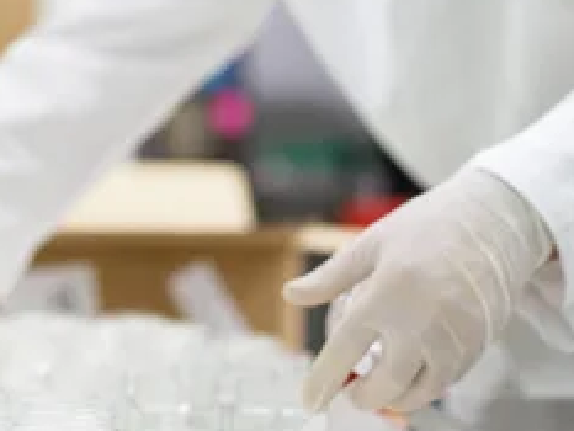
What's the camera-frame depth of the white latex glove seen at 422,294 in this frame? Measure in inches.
52.0 inches
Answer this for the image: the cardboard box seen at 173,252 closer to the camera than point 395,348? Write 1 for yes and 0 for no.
0
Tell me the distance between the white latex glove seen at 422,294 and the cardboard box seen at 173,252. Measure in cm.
103.9 centimetres
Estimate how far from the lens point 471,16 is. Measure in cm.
167.6 centimetres
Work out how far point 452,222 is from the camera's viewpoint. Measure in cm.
133.2 centimetres
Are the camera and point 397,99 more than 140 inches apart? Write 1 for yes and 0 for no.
0
